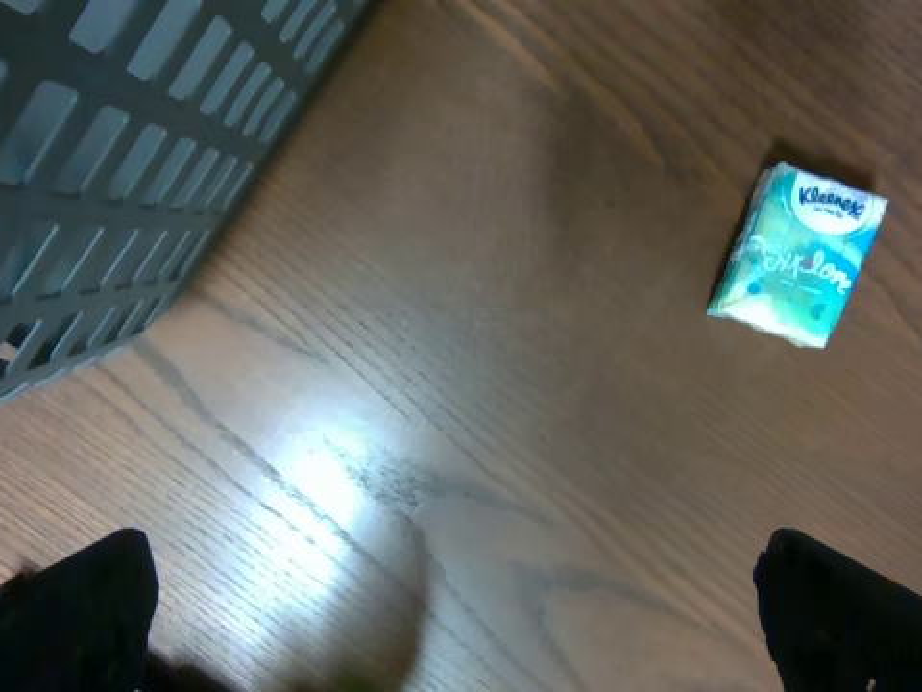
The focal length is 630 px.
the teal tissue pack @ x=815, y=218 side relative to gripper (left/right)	Right
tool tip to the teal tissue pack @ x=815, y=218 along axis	207 mm
